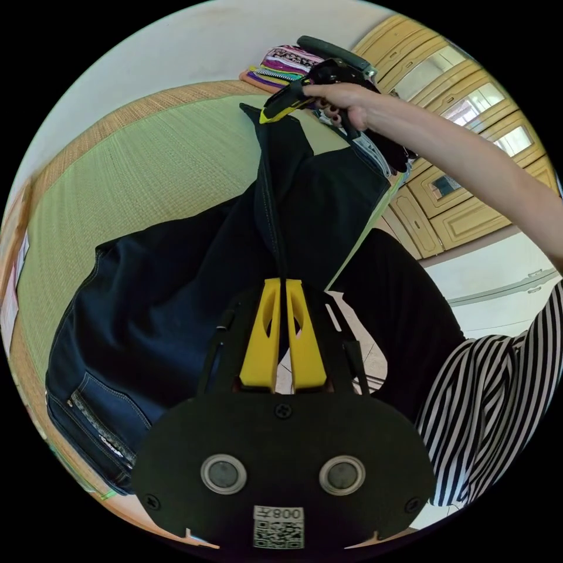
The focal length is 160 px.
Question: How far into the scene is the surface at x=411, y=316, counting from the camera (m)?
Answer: 0.318

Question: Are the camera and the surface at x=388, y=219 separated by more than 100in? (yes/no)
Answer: no

